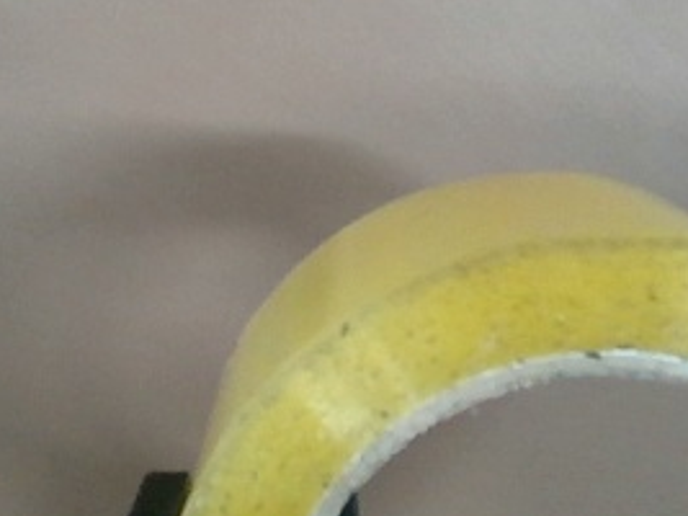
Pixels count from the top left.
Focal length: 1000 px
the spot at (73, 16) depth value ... 21.5 cm
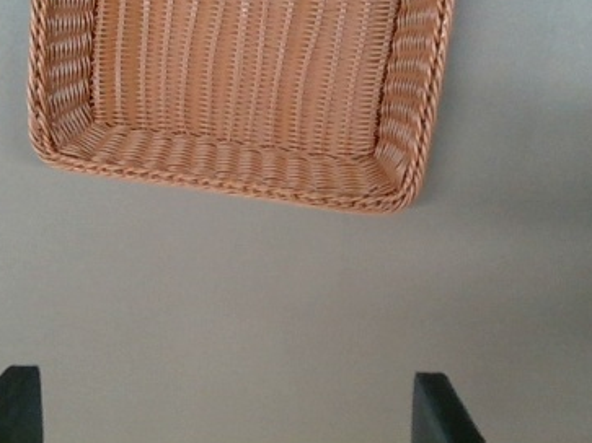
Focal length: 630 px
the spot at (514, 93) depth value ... 56.7 cm
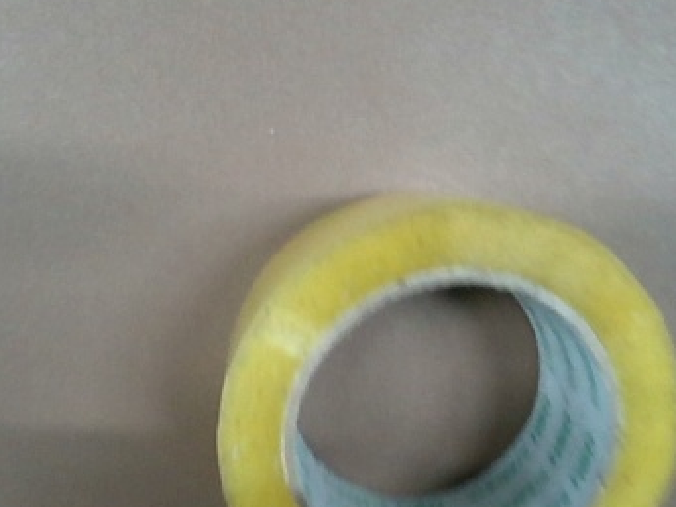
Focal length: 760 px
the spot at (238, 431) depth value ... 16.1 cm
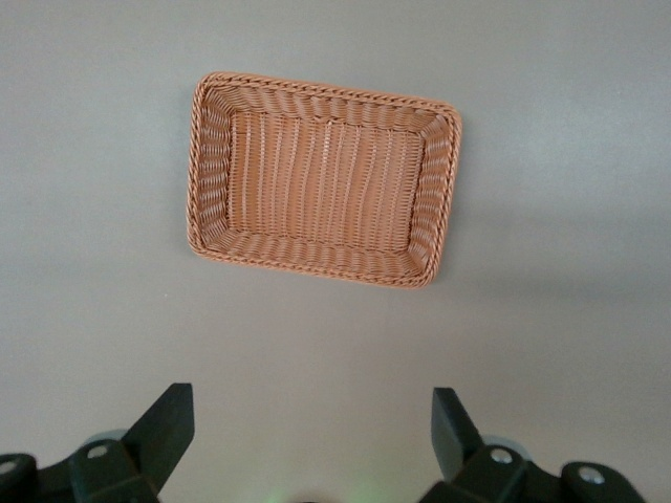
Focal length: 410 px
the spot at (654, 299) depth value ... 58.5 cm
